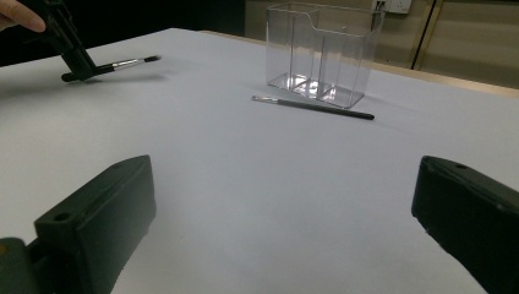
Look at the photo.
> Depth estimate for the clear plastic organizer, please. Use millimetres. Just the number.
299
